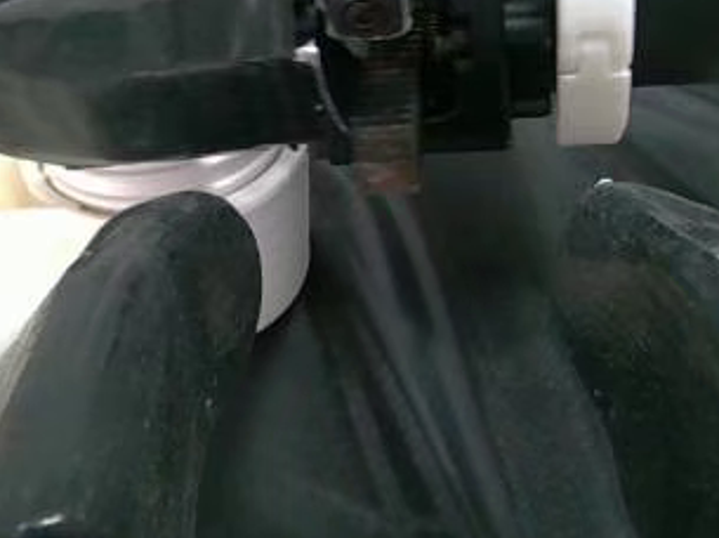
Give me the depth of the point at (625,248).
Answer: About 8.5 centimeters.
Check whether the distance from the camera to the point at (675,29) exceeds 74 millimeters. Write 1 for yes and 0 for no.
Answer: 1
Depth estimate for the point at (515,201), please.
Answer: About 20.7 centimeters.
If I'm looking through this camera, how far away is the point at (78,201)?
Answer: About 15.5 centimeters.
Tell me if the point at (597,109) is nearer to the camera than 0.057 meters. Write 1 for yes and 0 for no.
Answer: 0
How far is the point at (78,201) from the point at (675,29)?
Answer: About 9.6 centimeters.
